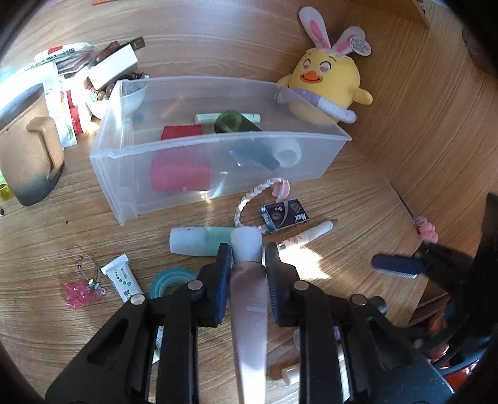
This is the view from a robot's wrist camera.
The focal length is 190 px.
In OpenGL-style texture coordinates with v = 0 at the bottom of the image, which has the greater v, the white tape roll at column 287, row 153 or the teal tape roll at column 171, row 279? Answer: the white tape roll
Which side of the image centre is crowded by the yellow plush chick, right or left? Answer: right
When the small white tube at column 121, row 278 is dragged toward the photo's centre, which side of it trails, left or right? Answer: left
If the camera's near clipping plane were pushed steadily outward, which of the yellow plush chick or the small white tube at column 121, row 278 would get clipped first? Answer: the small white tube
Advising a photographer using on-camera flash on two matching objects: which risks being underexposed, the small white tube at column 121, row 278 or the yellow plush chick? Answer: the yellow plush chick
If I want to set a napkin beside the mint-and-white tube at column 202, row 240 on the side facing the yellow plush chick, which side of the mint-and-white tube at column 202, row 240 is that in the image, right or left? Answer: right
